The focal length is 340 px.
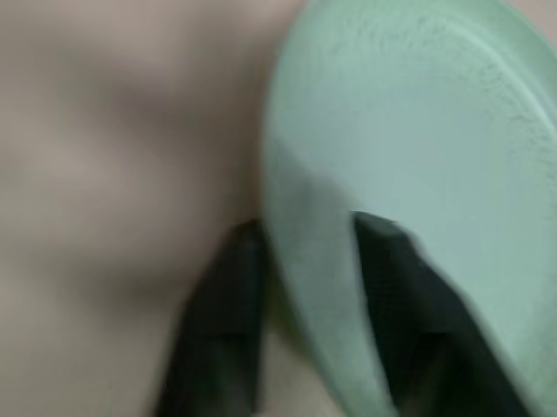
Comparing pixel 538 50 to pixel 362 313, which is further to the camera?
pixel 538 50

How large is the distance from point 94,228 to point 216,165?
37 mm

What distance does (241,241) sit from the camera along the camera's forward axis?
0.08 metres

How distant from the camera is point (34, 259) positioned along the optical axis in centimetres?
8.1

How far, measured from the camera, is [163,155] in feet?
0.32

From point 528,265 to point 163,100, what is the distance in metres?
0.17

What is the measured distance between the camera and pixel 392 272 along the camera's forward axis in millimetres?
73

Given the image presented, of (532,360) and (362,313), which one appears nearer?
(362,313)

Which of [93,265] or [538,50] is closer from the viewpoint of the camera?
[93,265]

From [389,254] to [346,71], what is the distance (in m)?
0.08

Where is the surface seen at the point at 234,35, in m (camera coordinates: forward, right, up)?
(0.118, -0.014, 0.059)

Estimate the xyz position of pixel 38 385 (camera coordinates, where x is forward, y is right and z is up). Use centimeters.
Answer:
(7.7, -5.3, -4.0)

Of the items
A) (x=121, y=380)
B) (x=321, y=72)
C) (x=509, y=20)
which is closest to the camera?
(x=121, y=380)

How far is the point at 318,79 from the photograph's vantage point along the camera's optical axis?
0.383 feet

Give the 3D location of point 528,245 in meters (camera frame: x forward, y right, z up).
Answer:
(0.163, 0.122, -0.018)

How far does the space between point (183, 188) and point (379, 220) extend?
55 mm

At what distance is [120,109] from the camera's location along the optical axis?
0.10 metres

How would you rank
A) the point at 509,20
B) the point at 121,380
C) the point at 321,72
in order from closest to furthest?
the point at 121,380 < the point at 321,72 < the point at 509,20

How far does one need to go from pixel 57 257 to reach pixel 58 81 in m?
0.05

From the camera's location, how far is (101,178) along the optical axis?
0.09 metres

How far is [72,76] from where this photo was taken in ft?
0.30

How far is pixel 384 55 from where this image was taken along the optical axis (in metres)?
0.14

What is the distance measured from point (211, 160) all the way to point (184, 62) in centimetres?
3.3
